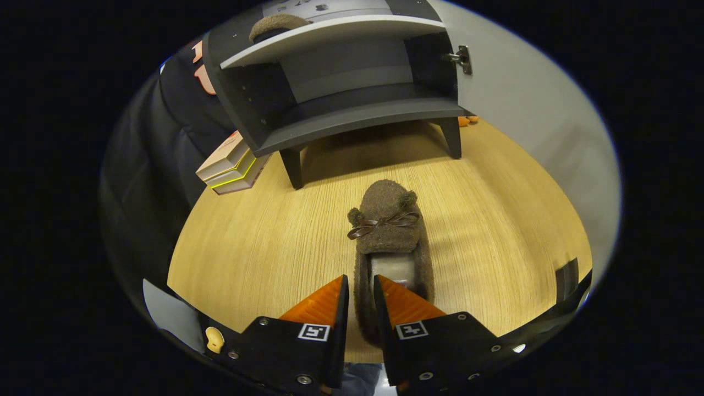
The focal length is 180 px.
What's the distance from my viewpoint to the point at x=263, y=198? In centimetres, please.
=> About 36.1 centimetres.
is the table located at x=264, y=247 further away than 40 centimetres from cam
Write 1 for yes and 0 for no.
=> 0
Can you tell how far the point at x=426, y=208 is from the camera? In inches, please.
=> About 9.7 inches.
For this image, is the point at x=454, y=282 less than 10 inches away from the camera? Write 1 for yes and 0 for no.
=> 1
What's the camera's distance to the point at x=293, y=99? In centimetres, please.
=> About 40.8 centimetres.
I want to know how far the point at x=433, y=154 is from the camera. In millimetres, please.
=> About 320 millimetres.
